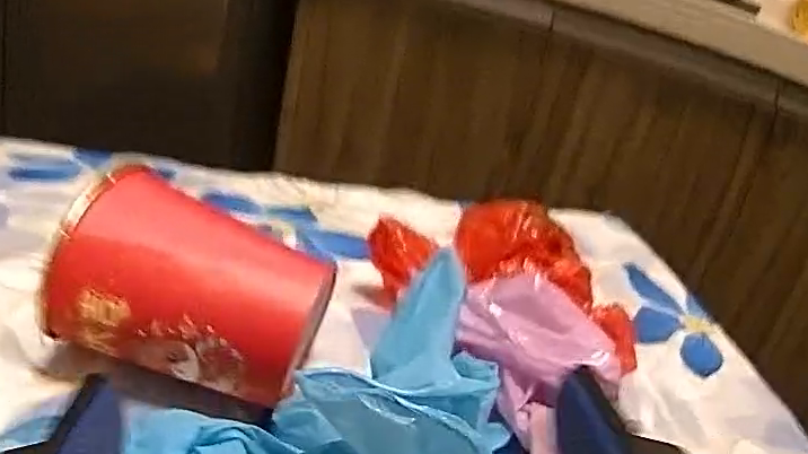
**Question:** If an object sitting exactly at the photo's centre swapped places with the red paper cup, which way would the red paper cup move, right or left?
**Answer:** Right

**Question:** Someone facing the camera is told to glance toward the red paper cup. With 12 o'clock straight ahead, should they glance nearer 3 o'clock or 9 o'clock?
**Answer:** 3 o'clock

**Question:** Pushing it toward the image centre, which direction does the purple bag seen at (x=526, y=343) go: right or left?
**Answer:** Left

